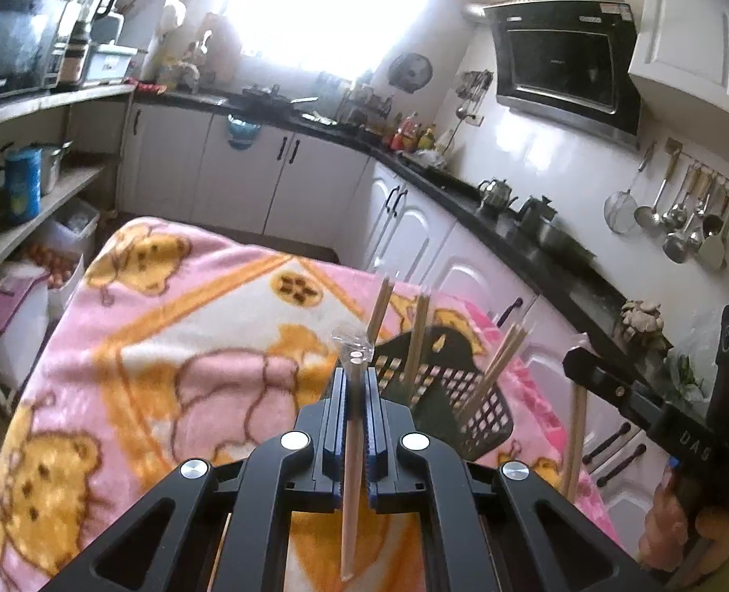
pixel column 241, row 215 distance to camera: 156 centimeters
estimated depth of pixel column 129, row 224: 46 centimeters
camera range to pixel column 337, row 173: 158 centimeters
camera range gap pixel column 550, row 329 over pixel column 449, row 435: 37 centimeters
pixel column 368, row 27 vs pixel column 540, row 433 closest: pixel column 540, row 433
pixel column 368, row 27 ↔ pixel column 540, row 433 distance: 235 centimeters
Distance (pixel column 337, row 173, pixel column 129, row 224): 126 centimeters
